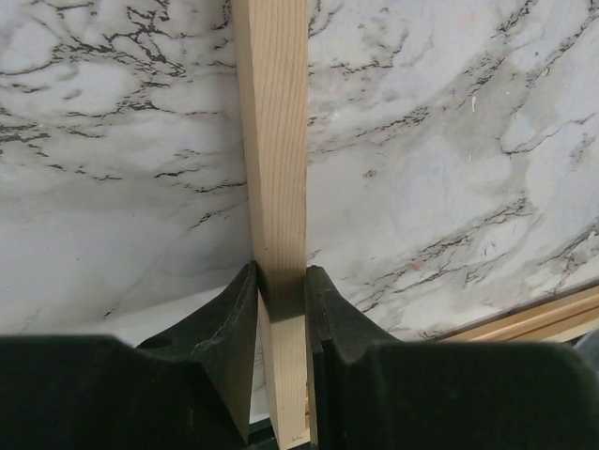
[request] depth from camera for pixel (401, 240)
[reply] Estimated at 17.6 centimeters.
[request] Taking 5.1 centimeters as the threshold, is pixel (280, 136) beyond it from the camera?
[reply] Yep
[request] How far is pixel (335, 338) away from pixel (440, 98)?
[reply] approx 10.8 centimeters
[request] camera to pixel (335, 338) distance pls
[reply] I'd estimate 7.7 centimeters.
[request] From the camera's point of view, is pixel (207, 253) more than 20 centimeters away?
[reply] Nope
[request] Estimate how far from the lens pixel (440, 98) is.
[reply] Approximately 14.1 centimeters.
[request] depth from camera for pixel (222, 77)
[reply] I'd estimate 11.0 centimeters.
